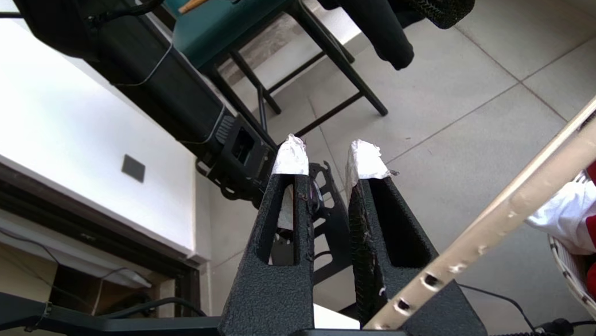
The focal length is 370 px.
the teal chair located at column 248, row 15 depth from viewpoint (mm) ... 959
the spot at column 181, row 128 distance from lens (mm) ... 402
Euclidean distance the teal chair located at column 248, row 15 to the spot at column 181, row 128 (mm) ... 661
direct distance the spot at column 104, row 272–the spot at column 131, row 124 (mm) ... 570
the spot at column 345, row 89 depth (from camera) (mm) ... 1476
